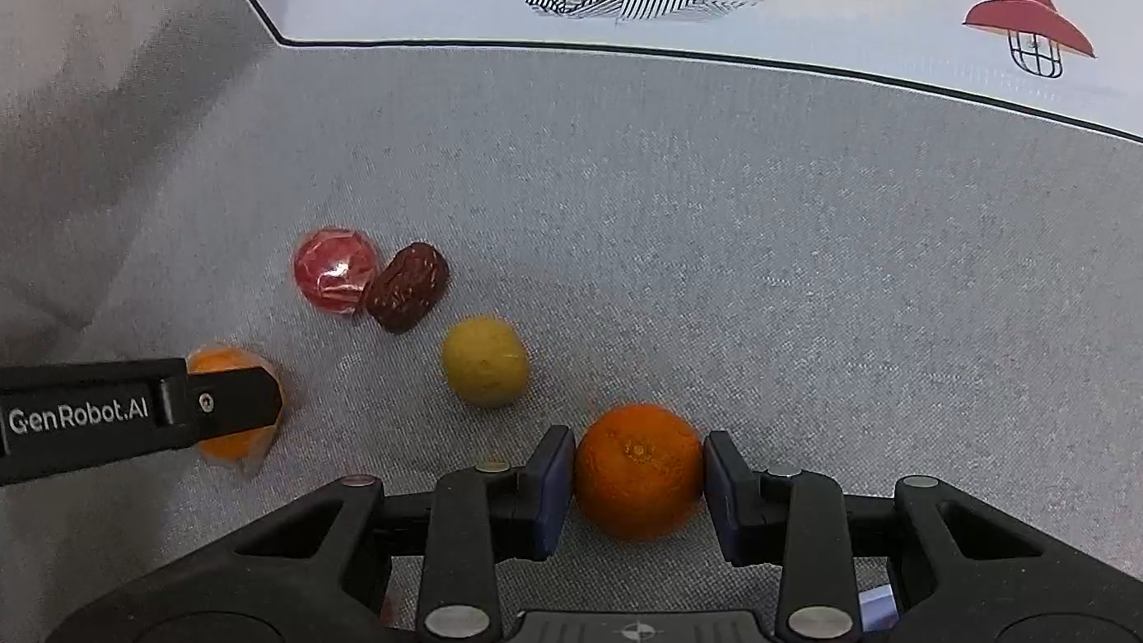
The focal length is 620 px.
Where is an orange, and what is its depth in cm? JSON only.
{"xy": [638, 477], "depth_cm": 13.5}
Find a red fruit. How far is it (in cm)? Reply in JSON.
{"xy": [337, 265], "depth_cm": 19.5}
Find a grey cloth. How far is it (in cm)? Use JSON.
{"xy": [876, 284], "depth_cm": 20.3}
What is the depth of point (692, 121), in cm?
25.0
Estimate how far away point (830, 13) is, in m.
0.28
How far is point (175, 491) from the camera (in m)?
0.18
